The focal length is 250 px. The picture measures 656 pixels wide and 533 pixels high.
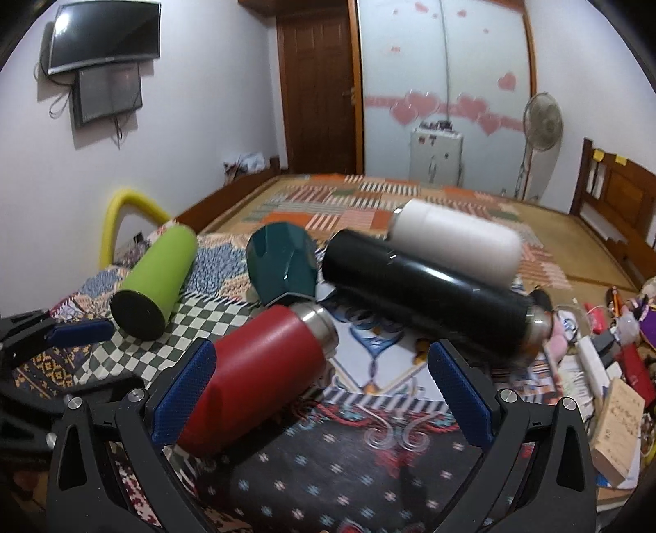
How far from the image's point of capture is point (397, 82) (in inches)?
60.36

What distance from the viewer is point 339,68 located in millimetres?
1997

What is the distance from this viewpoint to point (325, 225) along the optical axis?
83.9 cm

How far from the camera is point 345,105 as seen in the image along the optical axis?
2241mm

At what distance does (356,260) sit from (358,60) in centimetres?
208.0

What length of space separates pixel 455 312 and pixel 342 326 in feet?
0.337

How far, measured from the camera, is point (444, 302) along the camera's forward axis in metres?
0.173

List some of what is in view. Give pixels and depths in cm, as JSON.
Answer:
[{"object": "yellow tube", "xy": [111, 222], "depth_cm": 91.8}]

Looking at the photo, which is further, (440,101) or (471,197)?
(440,101)

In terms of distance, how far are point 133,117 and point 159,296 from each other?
4.580ft

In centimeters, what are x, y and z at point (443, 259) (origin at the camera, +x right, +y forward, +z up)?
(11.4, 21.7, 1.1)

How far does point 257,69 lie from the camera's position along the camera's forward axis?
1904mm

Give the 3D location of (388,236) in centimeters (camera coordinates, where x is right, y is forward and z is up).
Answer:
(7.0, 25.5, 3.7)

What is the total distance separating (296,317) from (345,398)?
73 millimetres

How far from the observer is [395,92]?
5.220ft

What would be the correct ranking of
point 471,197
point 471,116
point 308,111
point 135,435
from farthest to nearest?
point 308,111, point 471,116, point 471,197, point 135,435

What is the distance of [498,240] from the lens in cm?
19.0

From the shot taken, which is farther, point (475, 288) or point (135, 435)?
point (475, 288)
